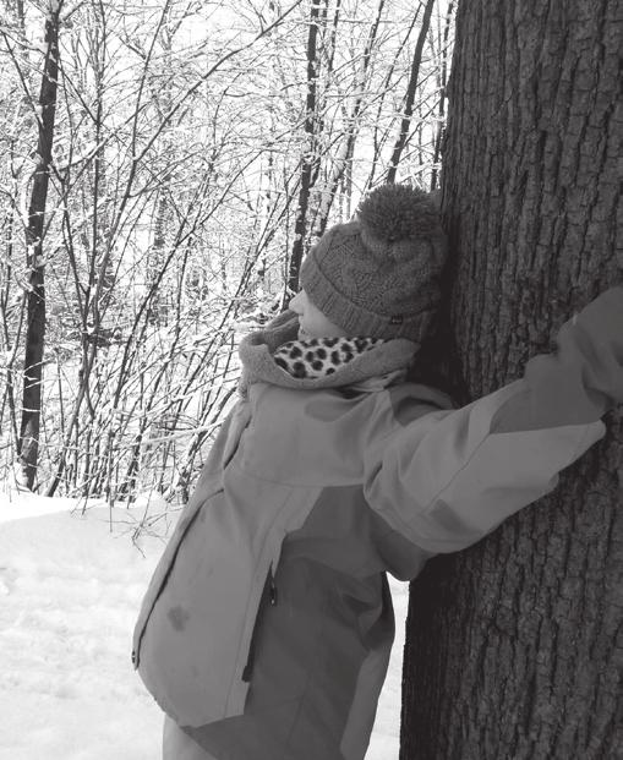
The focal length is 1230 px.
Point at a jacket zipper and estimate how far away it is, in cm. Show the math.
Location: (253, 637)
Edges: (244, 681), (272, 566)
Span in pixels = √((272 - 244)² + (681 - 566)²) = 118 px
Real span ≈ 16.9 cm
Distance = focal length · real span / span in pixels = 1230 · 16.9 / 118 = 176.2 cm
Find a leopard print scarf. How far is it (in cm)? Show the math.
Location: (329, 368)
Edges: (239, 355), (410, 362)
Span in pixels = √((410 - 239)² + (362 - 355)²) = 171 px
Real span ≈ 24.8 cm
Distance = focal length · real span / span in pixels = 1230 · 24.8 / 171 = 178.4 cm
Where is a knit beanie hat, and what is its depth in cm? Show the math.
Location: (381, 266)
Edges: (344, 329), (422, 191)
Span in pixels = √((422 - 344)² + (329 - 191)²) = 159 px
Real span ≈ 23.1 cm
Distance = focal length · real span / span in pixels = 1230 · 23.1 / 159 = 178.7 cm
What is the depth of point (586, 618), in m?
1.635
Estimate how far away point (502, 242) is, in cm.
171.0
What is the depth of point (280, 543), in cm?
173.3
